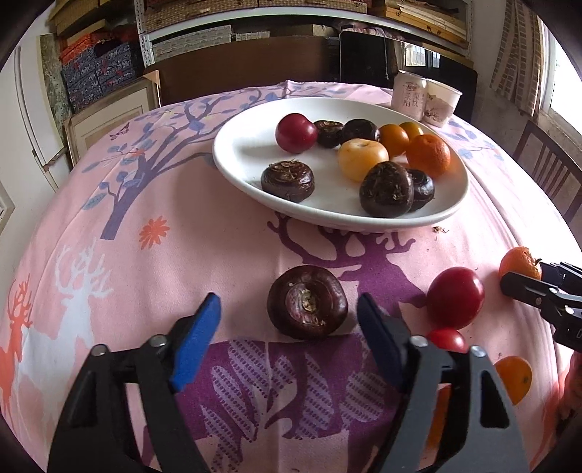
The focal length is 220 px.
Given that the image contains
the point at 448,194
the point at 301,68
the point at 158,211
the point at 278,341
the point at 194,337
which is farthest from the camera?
the point at 301,68

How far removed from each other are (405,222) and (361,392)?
9.7cm

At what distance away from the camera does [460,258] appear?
0.140m

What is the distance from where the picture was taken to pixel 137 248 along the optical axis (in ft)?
0.505

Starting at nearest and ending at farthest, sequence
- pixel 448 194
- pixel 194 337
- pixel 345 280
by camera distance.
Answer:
pixel 194 337
pixel 345 280
pixel 448 194

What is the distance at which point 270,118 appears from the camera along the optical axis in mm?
249

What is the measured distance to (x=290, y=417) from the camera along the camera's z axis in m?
0.086

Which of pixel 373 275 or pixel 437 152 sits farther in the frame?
pixel 437 152

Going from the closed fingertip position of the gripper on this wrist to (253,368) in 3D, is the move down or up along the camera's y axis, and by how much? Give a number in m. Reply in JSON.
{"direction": "down", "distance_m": 0.034}

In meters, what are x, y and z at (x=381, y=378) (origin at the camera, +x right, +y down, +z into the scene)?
(0.050, 0.075, 0.096)

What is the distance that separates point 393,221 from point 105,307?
204 mm

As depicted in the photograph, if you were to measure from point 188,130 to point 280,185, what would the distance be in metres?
0.243

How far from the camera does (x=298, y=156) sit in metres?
0.214

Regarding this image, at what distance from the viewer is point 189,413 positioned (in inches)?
3.31

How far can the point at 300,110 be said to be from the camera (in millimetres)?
267

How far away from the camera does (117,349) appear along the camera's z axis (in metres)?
0.102

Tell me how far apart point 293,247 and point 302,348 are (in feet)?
0.222

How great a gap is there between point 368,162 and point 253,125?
0.479 ft

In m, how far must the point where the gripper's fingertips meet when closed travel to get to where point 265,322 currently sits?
0.020

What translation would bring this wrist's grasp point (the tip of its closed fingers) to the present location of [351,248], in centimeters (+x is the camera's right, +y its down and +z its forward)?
(4.4, -2.8, 1.9)

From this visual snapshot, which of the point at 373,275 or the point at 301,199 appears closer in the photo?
the point at 373,275

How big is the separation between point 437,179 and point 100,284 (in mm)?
319

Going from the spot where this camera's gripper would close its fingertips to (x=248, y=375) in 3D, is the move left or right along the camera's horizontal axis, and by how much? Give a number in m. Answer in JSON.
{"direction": "left", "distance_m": 0.021}

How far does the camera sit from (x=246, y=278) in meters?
0.137

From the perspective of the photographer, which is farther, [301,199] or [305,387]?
[301,199]

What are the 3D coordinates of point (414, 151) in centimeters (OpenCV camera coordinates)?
(12.1, -8.4, 17.8)

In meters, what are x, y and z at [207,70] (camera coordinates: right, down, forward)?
(-0.373, -0.783, 0.769)
